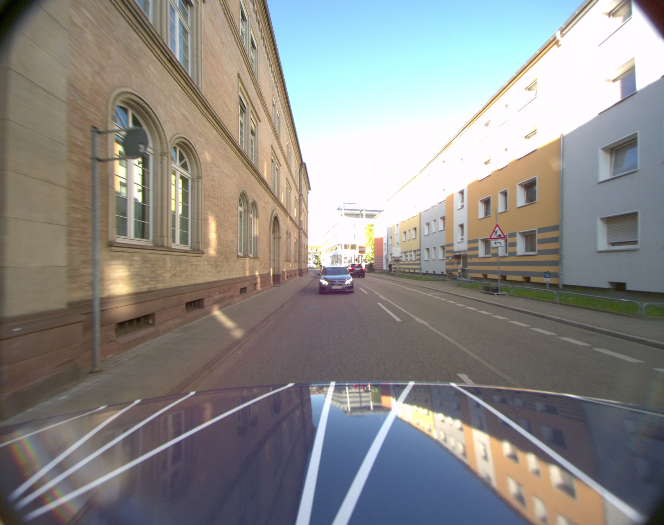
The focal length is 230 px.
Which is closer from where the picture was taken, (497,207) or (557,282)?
(557,282)

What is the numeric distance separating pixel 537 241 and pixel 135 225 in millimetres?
16315

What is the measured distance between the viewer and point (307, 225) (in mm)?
37156

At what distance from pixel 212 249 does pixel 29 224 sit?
464cm

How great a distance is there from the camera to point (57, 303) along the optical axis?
2.79 m

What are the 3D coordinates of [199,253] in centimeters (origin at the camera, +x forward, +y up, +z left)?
(637, 32, 365)

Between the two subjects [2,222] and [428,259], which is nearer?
[2,222]

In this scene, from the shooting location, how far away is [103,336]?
11.7 feet

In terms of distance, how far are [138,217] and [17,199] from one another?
2604 millimetres

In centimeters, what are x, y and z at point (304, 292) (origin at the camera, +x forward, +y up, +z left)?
(1436, -165, 174)

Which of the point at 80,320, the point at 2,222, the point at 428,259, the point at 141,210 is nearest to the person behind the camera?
the point at 2,222

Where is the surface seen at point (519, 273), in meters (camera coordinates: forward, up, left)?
(13.19, -0.45, -10.55)

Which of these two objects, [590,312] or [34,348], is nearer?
[34,348]

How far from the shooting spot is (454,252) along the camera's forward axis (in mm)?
20112

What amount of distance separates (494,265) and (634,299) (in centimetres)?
703

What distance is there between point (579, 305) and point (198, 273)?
41.5ft

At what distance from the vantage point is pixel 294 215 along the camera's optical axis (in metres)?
24.2

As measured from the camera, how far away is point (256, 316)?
24.0 ft

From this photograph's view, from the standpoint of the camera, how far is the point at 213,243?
718 cm

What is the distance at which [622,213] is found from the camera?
8.50m

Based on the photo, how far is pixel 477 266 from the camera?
16981 millimetres

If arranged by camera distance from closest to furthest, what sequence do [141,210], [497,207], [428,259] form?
[141,210] → [497,207] → [428,259]

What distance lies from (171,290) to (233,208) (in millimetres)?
4349
